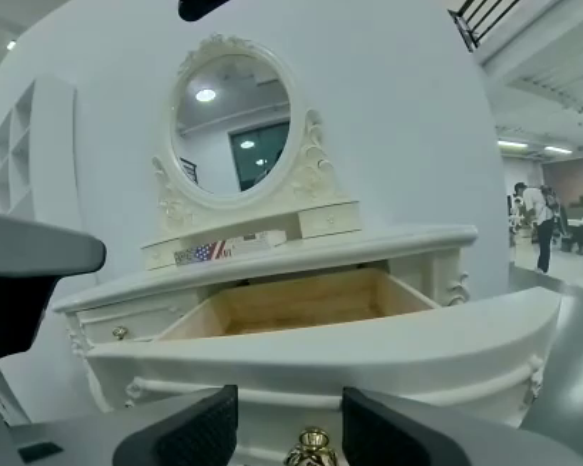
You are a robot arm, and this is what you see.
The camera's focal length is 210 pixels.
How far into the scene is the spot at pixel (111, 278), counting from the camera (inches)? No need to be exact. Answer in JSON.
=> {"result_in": 32}
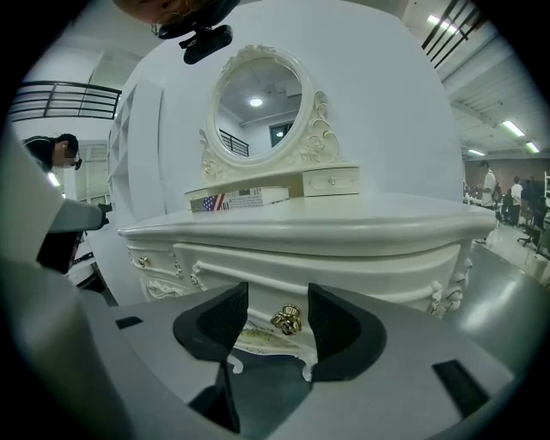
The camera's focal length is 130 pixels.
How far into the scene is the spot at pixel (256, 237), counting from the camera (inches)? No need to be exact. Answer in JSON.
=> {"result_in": 4}
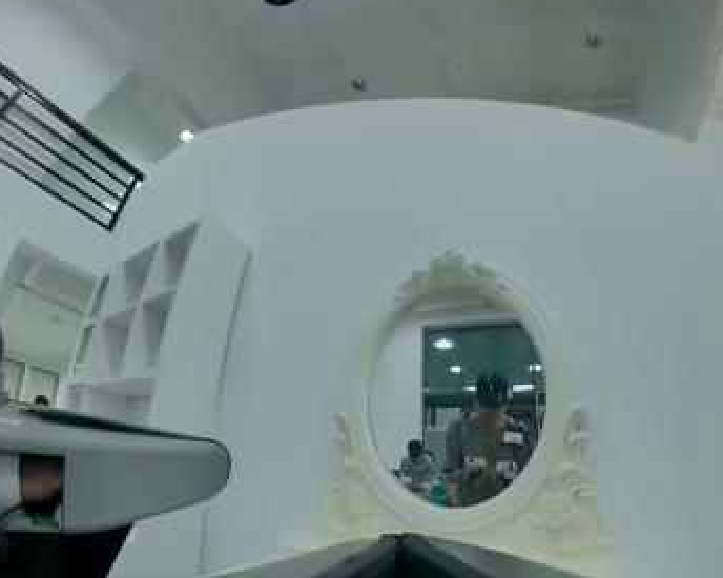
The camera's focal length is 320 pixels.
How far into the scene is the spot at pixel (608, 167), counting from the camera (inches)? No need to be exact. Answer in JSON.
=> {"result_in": 34}
